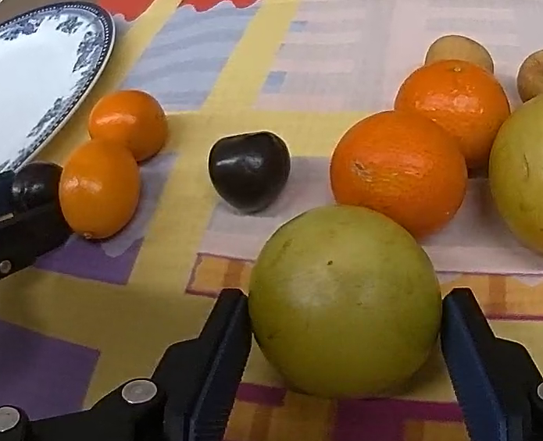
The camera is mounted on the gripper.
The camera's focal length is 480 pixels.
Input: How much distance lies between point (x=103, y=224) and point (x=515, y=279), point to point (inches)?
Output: 5.5
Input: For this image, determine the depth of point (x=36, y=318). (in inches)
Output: 6.5
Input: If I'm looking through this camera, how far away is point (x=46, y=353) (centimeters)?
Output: 15.5
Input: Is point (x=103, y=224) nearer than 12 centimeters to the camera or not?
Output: No.
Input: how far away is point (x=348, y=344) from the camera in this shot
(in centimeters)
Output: 9.9
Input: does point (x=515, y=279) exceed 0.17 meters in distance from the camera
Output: No.
